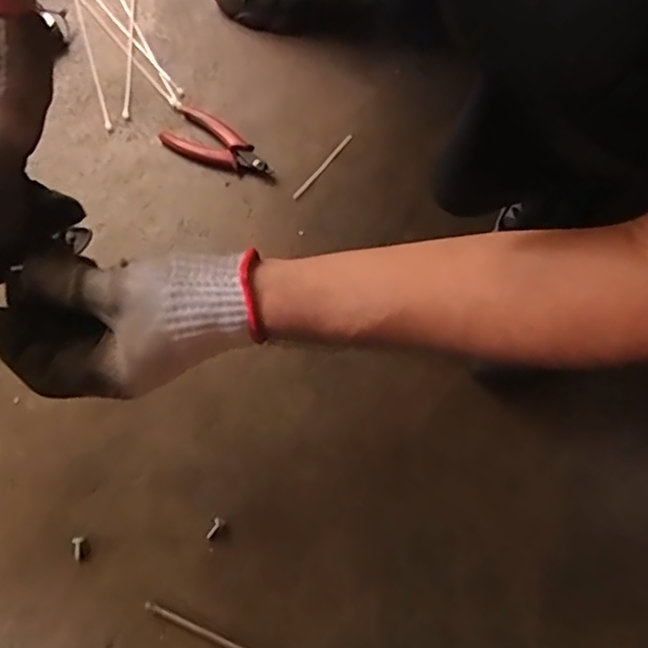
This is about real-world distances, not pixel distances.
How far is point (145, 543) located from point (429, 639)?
0.22 m

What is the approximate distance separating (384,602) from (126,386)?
9.90 inches

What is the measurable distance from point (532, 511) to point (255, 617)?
0.722 ft

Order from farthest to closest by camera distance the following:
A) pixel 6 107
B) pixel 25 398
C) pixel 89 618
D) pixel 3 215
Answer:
pixel 25 398 → pixel 89 618 → pixel 3 215 → pixel 6 107

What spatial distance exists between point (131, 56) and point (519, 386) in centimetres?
54.3

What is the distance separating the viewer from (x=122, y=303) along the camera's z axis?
11.87 inches

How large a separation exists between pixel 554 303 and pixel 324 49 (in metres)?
0.48

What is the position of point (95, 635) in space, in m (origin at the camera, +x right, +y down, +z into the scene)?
(-0.165, 0.225, 0.424)

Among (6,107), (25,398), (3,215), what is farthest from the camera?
(25,398)

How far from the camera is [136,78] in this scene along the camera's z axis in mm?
643

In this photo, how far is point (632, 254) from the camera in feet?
0.92

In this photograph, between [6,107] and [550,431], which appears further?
[550,431]

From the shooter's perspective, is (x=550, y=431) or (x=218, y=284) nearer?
(x=218, y=284)

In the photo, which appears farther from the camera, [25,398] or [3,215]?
[25,398]

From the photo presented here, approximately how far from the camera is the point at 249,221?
0.56 meters

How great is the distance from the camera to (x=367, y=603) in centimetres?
42.8

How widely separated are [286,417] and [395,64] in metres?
0.41

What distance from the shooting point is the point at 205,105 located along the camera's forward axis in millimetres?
618

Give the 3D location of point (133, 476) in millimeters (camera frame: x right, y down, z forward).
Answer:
(-152, 122, 468)

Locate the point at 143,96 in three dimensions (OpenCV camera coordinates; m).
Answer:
(-0.194, -0.245, 0.632)

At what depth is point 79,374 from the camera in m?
0.32

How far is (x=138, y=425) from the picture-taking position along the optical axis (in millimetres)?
482

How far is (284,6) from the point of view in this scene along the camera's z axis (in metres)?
0.64
